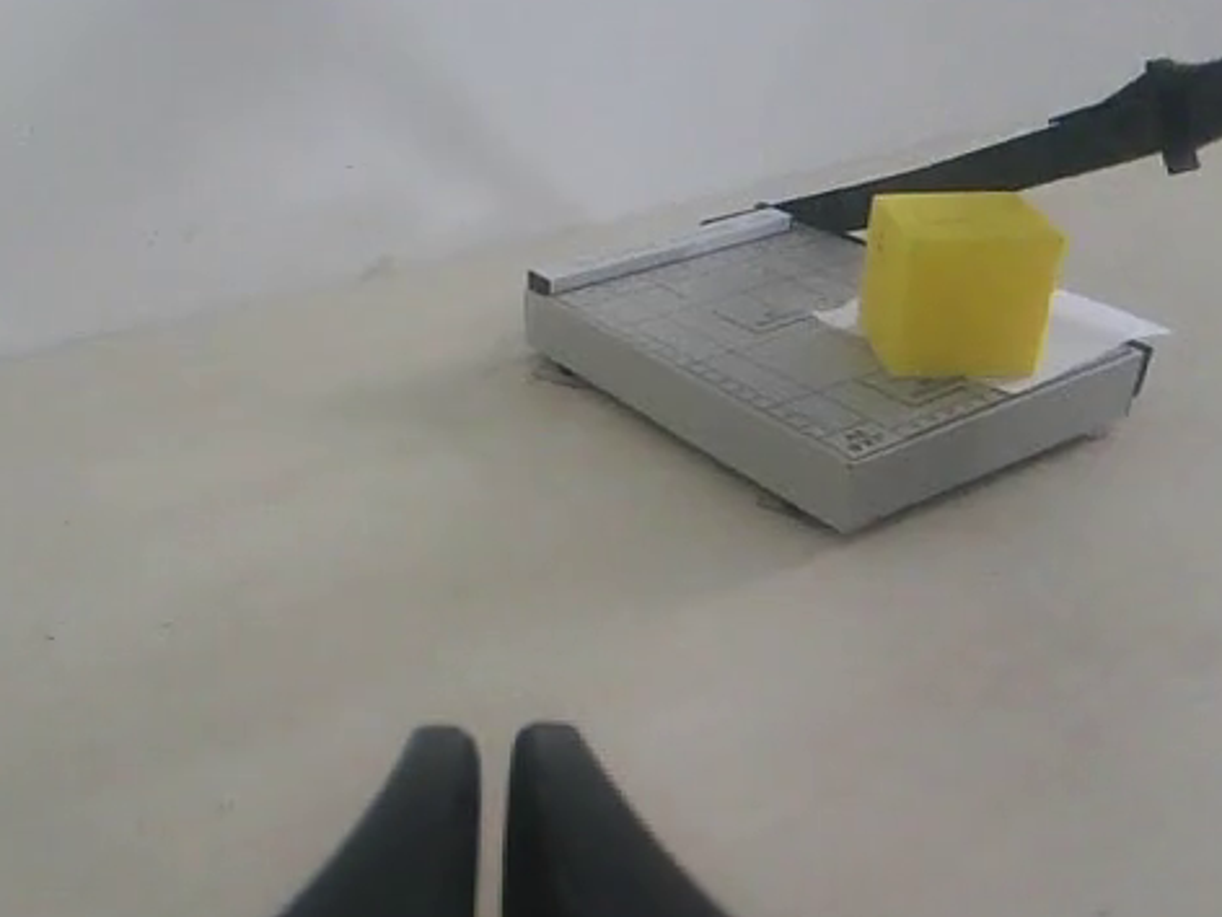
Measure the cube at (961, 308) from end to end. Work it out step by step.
Physical size ≈ 7.9 cm
Endpoints: (961, 192), (961, 374)
Size in the image = 374 - 192 = 182 px
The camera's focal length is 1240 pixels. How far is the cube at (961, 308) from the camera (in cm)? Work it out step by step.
Distance = focal length × physical size / size in the image = 1240 × 7.9 / 182 = 53.8 cm
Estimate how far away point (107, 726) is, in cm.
41.1
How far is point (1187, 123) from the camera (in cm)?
50.6
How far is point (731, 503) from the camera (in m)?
0.519
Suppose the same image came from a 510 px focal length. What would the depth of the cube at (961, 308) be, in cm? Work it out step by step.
Distance = focal length × physical size / size in the image = 510 × 7.9 / 182 = 22.1 cm
